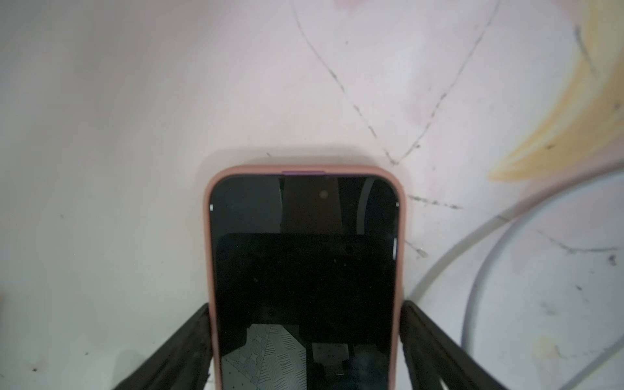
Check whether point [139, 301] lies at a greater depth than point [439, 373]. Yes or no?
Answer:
Yes
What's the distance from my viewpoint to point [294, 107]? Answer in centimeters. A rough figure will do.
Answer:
~8 cm
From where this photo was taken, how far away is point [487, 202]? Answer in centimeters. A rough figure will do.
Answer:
~9 cm
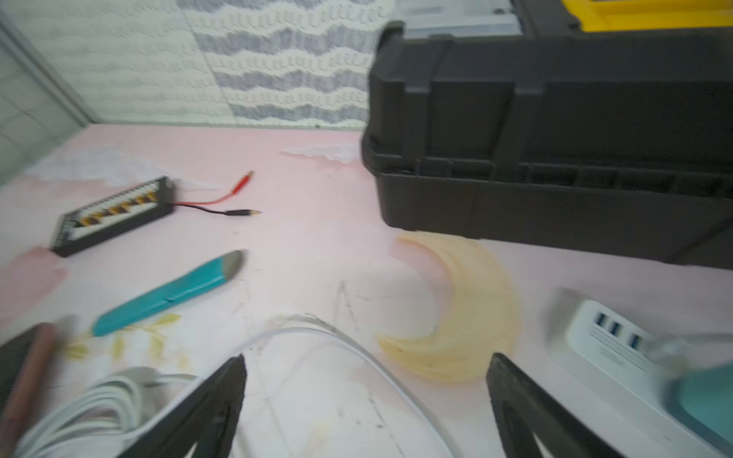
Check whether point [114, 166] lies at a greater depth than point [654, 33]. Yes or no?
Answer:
Yes
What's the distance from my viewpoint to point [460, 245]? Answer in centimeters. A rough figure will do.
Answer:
~29 cm
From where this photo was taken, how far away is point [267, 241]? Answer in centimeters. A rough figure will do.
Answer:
~32 cm
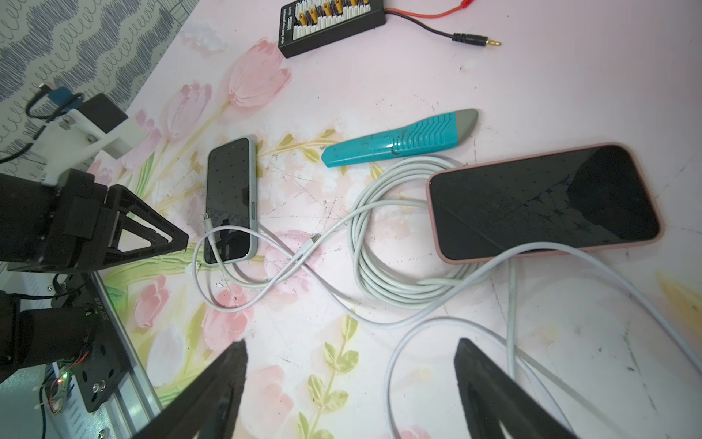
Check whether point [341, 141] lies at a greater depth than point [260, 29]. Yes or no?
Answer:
No
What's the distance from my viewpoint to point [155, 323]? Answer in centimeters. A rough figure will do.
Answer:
~32 cm
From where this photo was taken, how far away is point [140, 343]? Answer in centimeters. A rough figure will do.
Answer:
~32 cm
